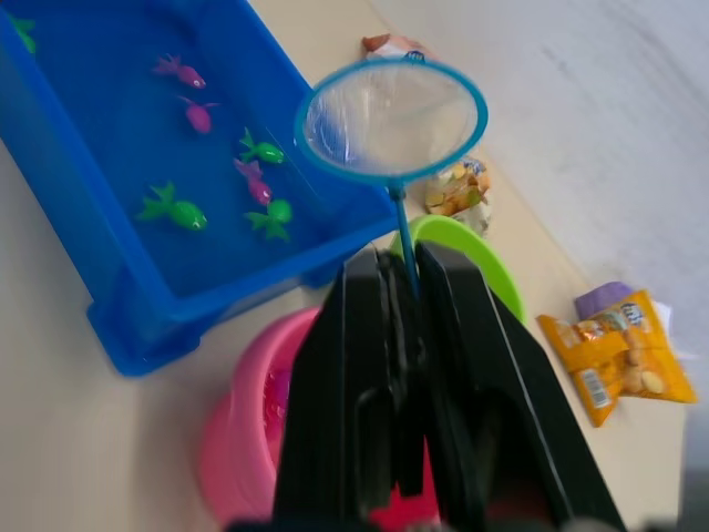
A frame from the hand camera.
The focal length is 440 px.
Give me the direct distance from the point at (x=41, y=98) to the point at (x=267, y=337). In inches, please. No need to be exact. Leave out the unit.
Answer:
6
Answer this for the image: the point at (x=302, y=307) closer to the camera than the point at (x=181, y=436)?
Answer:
No.
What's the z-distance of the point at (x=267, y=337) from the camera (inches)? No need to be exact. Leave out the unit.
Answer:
8
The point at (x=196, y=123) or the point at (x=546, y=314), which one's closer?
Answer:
point at (x=196, y=123)
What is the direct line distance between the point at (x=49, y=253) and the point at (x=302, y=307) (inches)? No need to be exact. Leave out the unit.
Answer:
6
